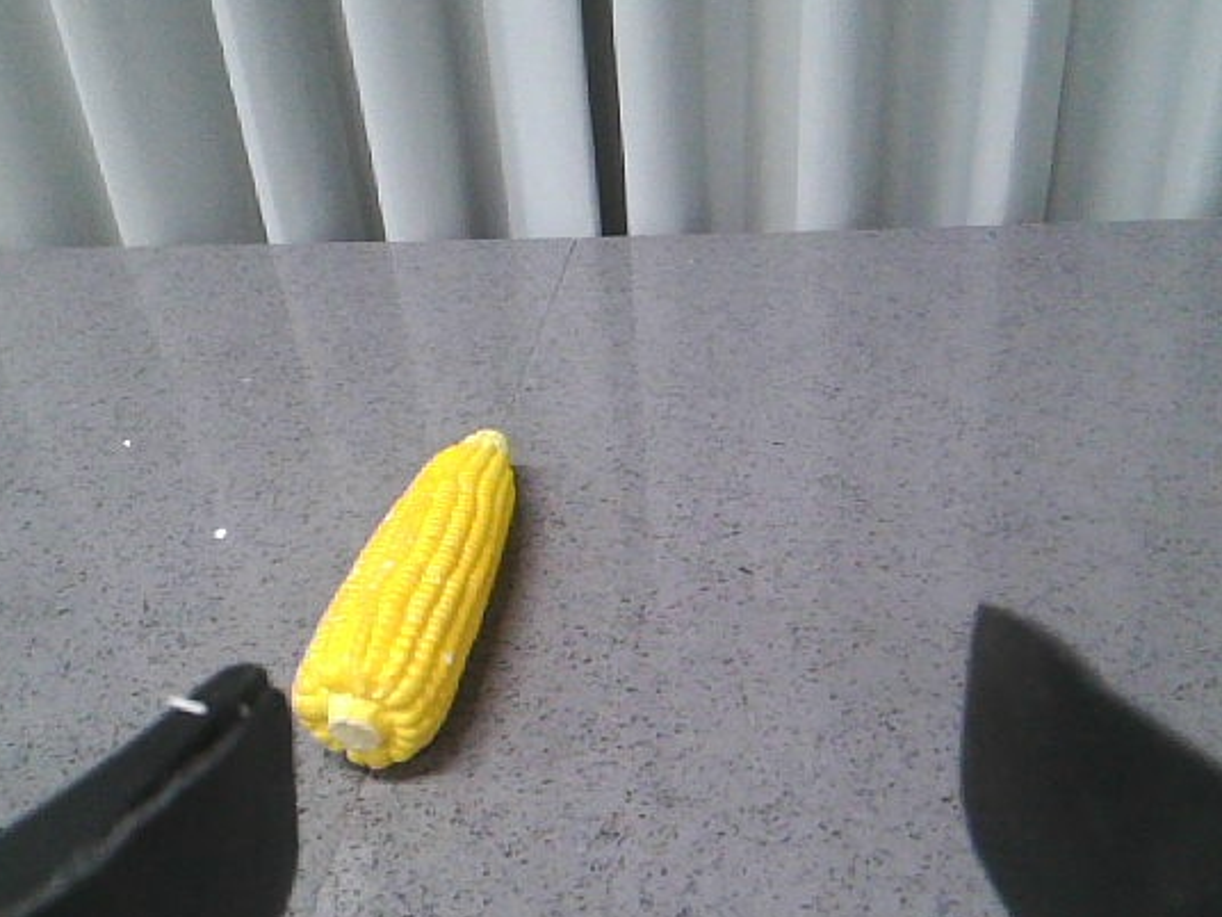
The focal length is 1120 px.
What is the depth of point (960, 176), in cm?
73.1
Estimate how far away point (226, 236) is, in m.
0.828
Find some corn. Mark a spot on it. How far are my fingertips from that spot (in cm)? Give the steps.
Where the fingertips would meet: at (641, 738), depth ≈ 11.7 cm
Corn: at (375, 690), depth ≈ 35.1 cm
Ahead = object depth - fingertip depth = 35.1 - 11.7 = 23.4 cm
Right of the fingertips ≈ -7.7 cm
Down from the fingertips ≈ 4.9 cm
Straight-line distance = √(ahead² + right² + down²) = √(23.4² + (-7.7)² + 4.9²) = 25.1 cm
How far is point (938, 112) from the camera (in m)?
0.717
